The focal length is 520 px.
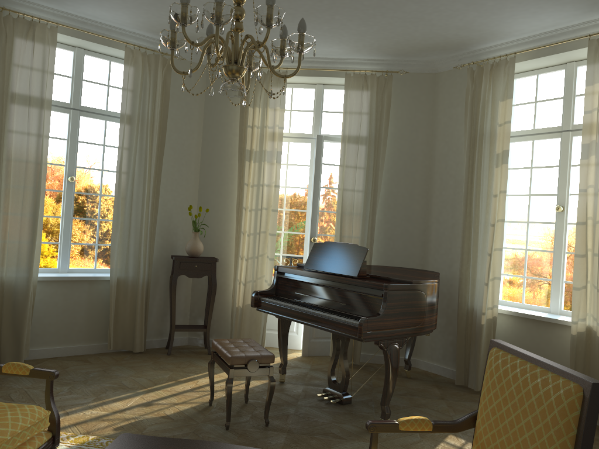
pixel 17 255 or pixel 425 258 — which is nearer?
pixel 17 255

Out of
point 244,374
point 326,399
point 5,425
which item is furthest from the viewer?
point 326,399

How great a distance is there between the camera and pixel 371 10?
15.8 feet

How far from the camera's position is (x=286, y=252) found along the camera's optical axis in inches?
262

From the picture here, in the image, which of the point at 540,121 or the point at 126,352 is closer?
the point at 540,121

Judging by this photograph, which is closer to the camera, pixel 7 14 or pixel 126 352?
pixel 7 14

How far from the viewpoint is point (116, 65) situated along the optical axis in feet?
20.0

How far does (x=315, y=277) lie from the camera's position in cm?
465

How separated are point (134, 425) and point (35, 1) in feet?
13.6

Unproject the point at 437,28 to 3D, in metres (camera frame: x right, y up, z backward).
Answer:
(1.36, 1.93, -5.11)

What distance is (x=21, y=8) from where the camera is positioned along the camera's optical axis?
5.16 m

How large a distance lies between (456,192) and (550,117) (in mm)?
1208

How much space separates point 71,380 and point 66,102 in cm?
301

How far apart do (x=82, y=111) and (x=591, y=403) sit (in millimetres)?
5736

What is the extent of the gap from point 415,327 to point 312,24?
3.14 metres

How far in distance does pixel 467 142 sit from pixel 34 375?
4.55 m

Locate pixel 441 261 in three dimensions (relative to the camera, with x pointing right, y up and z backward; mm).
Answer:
(1629, -425, -5934)

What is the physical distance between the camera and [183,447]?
2381mm

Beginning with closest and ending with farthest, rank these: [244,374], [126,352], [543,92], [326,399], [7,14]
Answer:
[244,374]
[326,399]
[7,14]
[543,92]
[126,352]

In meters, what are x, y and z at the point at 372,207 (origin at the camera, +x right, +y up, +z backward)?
(0.85, 0.19, -6.00)

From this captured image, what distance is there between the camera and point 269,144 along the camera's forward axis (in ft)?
20.3

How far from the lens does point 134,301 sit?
5.84m

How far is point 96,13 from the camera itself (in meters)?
5.34
